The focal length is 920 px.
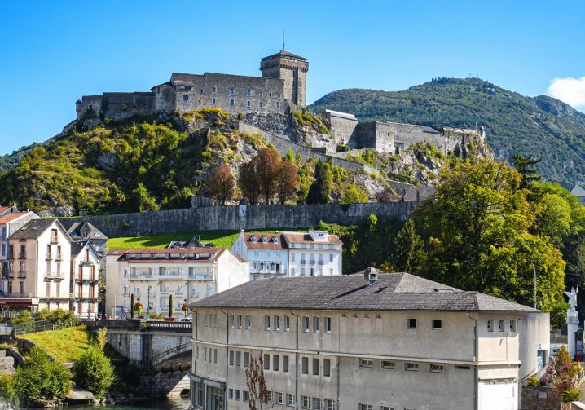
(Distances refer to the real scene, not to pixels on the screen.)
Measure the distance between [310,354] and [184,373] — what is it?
31322mm

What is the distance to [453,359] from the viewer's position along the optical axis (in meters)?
40.0

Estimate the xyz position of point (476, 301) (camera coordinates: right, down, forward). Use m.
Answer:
(8.04, 4.21, 40.08)

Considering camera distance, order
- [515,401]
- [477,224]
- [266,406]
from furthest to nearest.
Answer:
[477,224]
[266,406]
[515,401]

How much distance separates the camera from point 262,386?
49.8 metres

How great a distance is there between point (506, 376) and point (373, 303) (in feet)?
22.7

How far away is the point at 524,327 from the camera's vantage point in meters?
45.9

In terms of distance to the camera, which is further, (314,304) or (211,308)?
(211,308)

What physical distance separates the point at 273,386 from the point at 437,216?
66.0ft

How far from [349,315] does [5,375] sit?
30.0 metres

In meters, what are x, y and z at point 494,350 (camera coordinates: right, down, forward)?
(8.91, 6.41, 40.44)

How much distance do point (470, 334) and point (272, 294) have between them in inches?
584

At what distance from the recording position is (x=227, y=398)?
5322 centimetres

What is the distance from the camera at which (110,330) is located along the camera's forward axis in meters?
75.7

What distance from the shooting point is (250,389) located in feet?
167

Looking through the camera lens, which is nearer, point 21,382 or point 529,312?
point 529,312

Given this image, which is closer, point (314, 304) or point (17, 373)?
point (314, 304)

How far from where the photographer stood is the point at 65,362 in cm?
6810

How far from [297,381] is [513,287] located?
1894 cm

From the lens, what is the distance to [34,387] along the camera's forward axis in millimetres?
62750

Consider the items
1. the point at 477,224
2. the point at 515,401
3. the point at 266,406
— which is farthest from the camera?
the point at 477,224

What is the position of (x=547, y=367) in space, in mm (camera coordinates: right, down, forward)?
(12836, 8148, 46000)

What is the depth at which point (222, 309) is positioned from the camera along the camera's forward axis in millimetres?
54389
